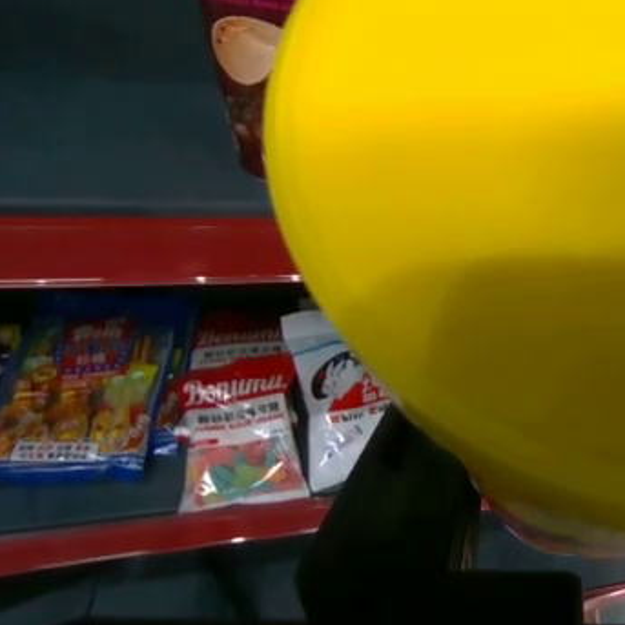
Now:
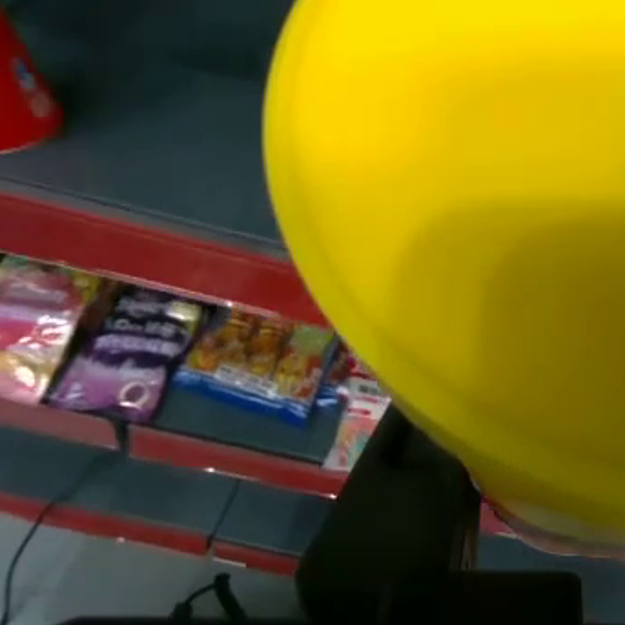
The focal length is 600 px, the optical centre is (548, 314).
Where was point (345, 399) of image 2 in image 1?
[186, 439]
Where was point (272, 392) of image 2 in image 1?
[92, 454]
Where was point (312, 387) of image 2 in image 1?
[142, 435]
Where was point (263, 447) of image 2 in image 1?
[96, 517]
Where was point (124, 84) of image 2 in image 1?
out of view
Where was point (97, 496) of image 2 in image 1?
out of view
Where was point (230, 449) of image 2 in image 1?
[54, 533]
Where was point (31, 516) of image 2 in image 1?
out of view
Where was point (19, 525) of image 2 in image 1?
out of view
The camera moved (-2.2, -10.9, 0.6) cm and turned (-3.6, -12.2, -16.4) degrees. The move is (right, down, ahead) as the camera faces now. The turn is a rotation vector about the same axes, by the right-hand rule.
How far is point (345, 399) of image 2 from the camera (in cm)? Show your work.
Match in image 1: (186, 439)
Lens distortion: small
Without the rotation = (186, 439) rotated by (3.6, 12.2, 16.4) degrees = (330, 311)
Disparity in y = 311 - 399 = -88 px
Pixels from centre = 311 - 314 = -3 px
Depth = (focal length * move down - pixels from centre * move ahead) / disparity = (600 * (-10.9) - (-3) * 0.6) / (-88) = (-6540 - (-1.8)) / (-88) = -6538.2 / (-88) = 74.3 cm
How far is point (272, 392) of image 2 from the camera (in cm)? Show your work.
Match in image 1: (92, 454)
Lens distortion: small
Without the rotation = (92, 454) rotated by (3.6, 12.2, 16.4) degrees = (256, 301)
Disparity in y = 301 - 392 = -91 px
Pixels from centre = 301 - 314 = -13 px
Depth = (focal length * move down - pixels from centre * move ahead) / disparity = (600 * (-10.9) - (-13) * 0.6) / (-91) = (-6540 - (-7.8)) / (-91) = -6532.2 / (-91) = 71.8 cm
